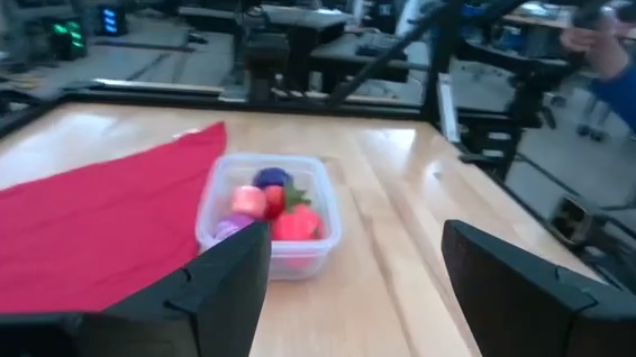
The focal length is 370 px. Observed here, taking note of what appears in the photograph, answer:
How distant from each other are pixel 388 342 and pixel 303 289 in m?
0.084

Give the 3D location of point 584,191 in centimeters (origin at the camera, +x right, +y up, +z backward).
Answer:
(184.0, -8.9, -244.1)

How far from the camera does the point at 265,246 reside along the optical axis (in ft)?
0.324

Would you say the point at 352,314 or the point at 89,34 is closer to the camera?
the point at 352,314

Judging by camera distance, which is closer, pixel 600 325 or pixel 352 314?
pixel 600 325

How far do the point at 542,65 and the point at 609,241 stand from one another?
1.764 ft

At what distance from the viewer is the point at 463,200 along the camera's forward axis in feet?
1.612

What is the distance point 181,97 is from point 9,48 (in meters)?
4.227

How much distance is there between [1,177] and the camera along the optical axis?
0.436 m

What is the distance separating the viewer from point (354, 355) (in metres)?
0.266

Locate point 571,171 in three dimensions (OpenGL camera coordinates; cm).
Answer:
(194.7, 5.6, -272.4)

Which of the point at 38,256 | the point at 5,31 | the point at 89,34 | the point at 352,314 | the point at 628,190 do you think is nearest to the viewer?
the point at 352,314

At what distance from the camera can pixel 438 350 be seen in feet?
0.900

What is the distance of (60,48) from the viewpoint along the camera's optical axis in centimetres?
401.7

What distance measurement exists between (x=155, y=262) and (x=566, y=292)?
332 millimetres

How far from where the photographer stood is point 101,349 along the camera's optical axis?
0.129 ft

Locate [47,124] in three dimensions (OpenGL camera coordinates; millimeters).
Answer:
(-436, 88, -592)

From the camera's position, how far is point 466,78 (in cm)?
478.5

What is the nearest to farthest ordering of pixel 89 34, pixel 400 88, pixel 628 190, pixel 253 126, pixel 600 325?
pixel 600 325, pixel 253 126, pixel 400 88, pixel 628 190, pixel 89 34

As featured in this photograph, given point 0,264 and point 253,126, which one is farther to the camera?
point 253,126

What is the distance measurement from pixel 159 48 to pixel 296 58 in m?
4.016

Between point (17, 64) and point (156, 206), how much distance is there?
4582 mm

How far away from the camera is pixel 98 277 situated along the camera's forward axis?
1.006 ft
